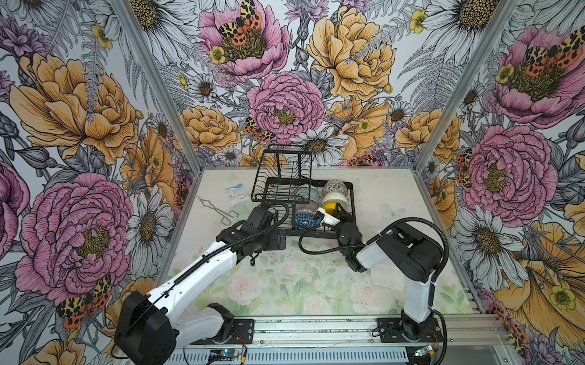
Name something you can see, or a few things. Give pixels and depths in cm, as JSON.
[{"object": "small blue white packet", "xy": [236, 193], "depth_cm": 112.0}]
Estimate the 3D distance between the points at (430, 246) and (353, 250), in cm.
26.9
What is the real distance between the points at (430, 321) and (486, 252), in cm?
37.8
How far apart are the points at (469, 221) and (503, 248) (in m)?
0.167
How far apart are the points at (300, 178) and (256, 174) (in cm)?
27.2
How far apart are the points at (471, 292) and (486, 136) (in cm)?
58.2
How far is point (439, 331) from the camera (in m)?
0.750
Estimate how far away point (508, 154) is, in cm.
74.9
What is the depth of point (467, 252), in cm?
93.3
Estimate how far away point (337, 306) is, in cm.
80.8
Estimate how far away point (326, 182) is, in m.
1.065
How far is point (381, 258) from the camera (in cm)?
64.4
